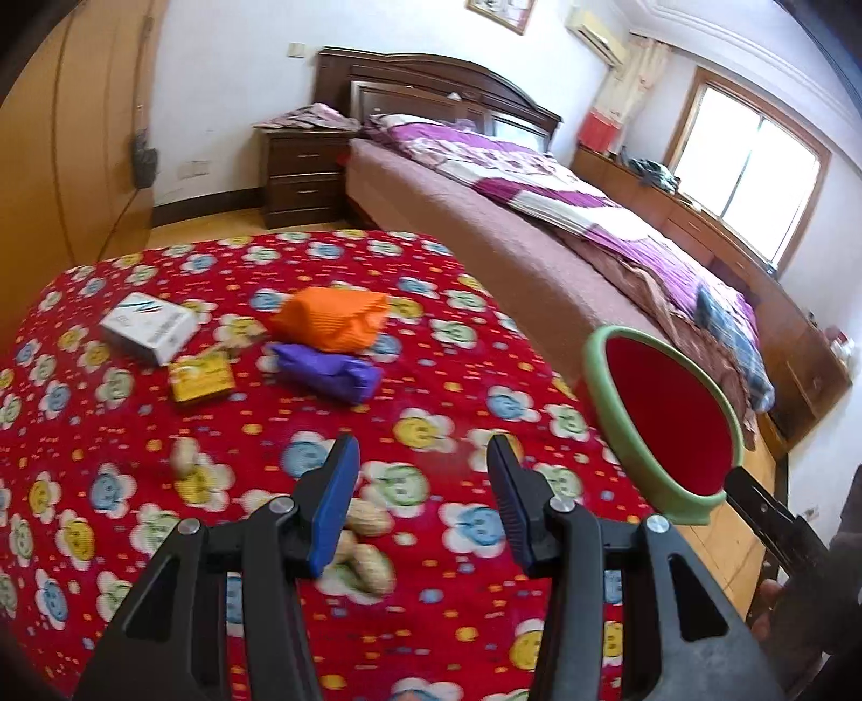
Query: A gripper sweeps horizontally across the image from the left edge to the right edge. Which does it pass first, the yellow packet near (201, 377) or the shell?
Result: the yellow packet
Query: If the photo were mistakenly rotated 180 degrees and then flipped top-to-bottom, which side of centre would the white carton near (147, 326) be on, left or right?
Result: right
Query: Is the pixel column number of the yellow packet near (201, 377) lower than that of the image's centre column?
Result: yes
